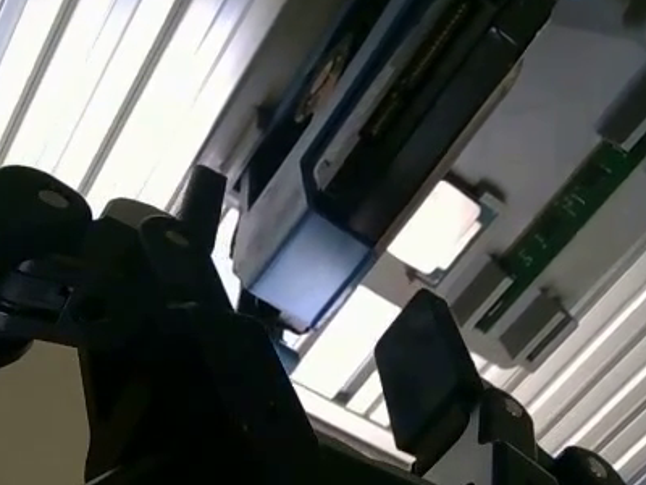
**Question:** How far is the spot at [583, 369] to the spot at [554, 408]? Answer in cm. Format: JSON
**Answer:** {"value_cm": 3.0}

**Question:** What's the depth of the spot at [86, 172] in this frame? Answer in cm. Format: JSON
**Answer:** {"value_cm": 30.1}

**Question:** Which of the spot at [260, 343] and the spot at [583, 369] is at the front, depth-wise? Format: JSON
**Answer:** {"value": "spot at [260, 343]"}

